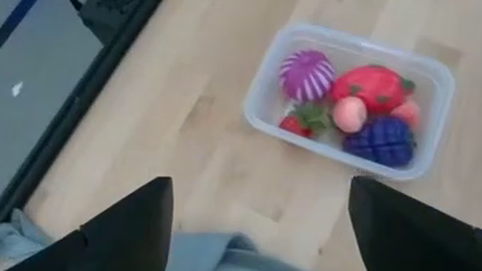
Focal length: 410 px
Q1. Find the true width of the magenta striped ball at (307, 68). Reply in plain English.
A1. roughly 0.052 m

